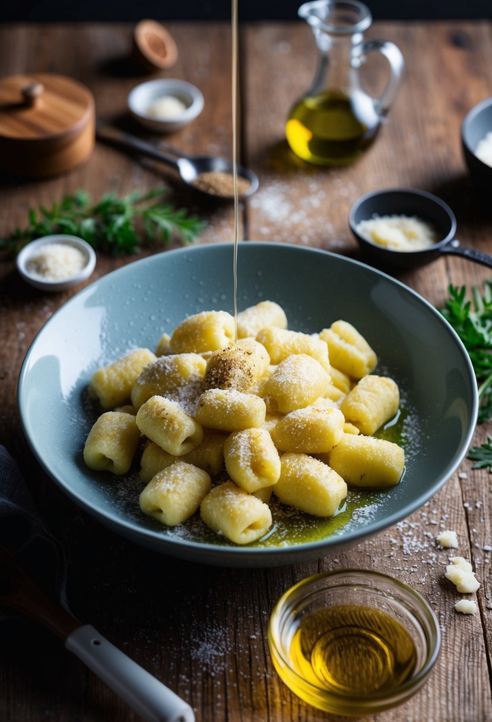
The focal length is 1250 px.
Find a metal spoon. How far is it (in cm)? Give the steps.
Pixel: (180, 160)
Edges: (96, 130), (256, 187)
Size in the image = √((256 - 96)² + (187 - 130)²) = 170 px
True size ≈ 13.1 cm
Depth = focal length × true size / size in the image = 1250 × 13.1 / 170 = 96.3 cm
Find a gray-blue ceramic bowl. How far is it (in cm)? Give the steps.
Pixel: (307, 310)
Edges: (22, 379), (476, 390)
Size in the image = √((476 - 22)² + (390 - 379)²) = 454 px
True size ≈ 27.2 cm
Depth = focal length × true size / size in the image = 1250 × 27.2 / 454 = 74.9 cm
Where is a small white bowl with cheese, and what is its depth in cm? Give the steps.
Pixel: (56, 262)
Edges: (17, 266), (95, 257)
Size in the image = √((95 - 17)² + (266 - 257)²) = 79 px
True size ≈ 5.4 cm
Depth = focal length × true size / size in the image = 1250 × 5.4 / 79 = 85.4 cm
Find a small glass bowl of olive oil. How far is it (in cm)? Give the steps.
Pixel: (354, 642)
Edges: (268, 635), (438, 648)
Size in the image = √((438 - 268)² + (648 - 635)²) = 170 px
True size ≈ 8.6 cm
Depth = focal length × true size / size in the image = 1250 × 8.6 / 170 = 63.2 cm
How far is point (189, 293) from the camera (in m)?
0.802
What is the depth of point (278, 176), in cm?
97.0
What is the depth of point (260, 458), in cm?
65.4
